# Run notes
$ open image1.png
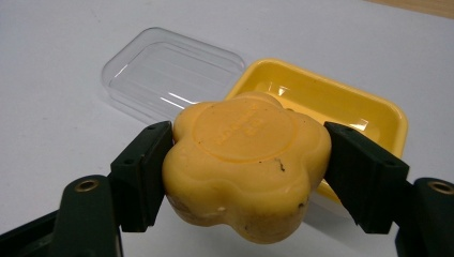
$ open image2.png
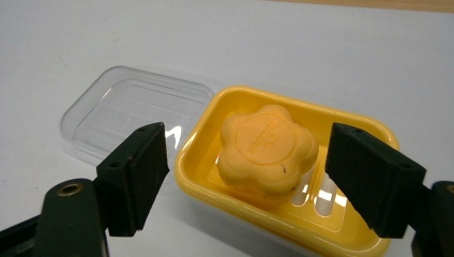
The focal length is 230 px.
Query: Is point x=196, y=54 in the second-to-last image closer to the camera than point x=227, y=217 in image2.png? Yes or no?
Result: No.
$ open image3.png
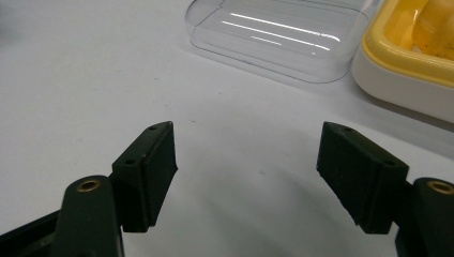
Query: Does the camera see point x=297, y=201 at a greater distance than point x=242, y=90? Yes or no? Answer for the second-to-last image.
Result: No.
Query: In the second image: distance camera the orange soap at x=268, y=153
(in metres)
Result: 0.137
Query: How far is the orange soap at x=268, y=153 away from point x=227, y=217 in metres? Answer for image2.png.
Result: 0.060
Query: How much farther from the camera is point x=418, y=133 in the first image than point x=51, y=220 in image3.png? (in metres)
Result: 0.143
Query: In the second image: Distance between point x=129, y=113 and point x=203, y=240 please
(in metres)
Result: 0.143
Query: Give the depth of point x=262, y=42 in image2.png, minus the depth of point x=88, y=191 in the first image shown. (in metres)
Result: 0.204
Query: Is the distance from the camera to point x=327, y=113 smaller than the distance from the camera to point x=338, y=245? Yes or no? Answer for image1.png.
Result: No.
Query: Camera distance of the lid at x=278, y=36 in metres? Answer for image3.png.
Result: 0.183
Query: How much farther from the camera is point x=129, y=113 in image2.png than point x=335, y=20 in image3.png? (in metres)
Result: 0.046
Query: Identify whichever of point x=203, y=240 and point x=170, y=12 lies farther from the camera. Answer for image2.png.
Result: point x=170, y=12
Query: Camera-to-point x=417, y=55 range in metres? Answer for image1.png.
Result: 0.252
